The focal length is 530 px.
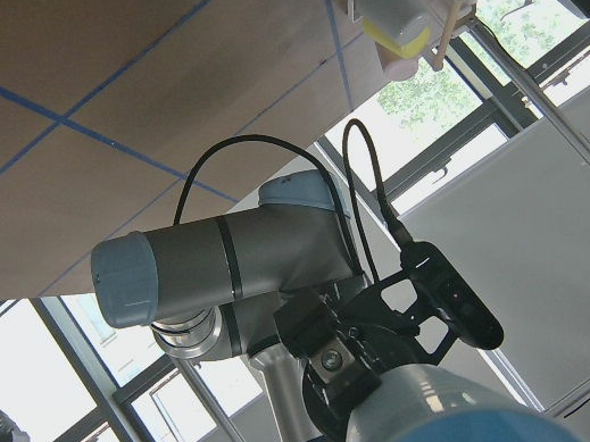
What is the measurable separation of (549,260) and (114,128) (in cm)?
221.0

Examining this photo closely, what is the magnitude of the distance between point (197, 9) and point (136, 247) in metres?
0.330

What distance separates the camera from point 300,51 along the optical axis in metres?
0.929

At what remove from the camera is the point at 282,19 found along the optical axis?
807mm

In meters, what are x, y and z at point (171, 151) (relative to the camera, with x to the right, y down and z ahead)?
(-0.217, -0.122, 0.936)

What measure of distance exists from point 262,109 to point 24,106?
499 mm

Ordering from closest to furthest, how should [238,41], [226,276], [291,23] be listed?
[226,276]
[238,41]
[291,23]

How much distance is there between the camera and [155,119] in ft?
2.663

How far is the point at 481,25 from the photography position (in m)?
1.361

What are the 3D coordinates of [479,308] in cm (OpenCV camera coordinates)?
(12.9, 6.2, 36.7)

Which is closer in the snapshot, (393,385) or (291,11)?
(393,385)

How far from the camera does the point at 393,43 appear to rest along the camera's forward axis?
0.759 meters

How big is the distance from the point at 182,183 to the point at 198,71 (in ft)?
1.158

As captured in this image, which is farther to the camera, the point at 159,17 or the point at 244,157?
the point at 244,157

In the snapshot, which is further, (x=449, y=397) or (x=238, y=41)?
(x=238, y=41)

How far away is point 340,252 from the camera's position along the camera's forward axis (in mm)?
564

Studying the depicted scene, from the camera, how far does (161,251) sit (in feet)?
1.641

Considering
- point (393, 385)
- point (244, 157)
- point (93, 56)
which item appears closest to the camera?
point (393, 385)

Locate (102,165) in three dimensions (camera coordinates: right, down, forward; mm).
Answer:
(-296, -86, 826)

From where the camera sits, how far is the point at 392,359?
337mm

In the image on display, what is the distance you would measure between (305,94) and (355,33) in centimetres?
16.5

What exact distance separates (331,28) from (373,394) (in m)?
0.803

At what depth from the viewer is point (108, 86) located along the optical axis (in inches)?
26.58
